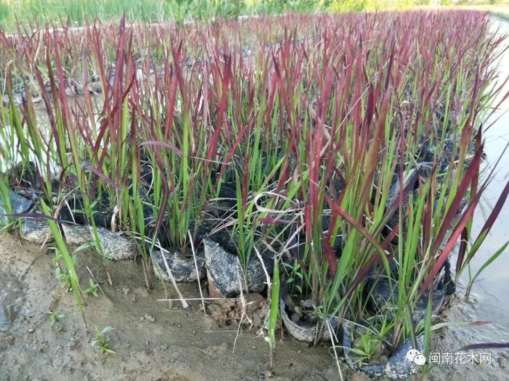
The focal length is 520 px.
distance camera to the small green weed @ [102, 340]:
82.1 centimeters
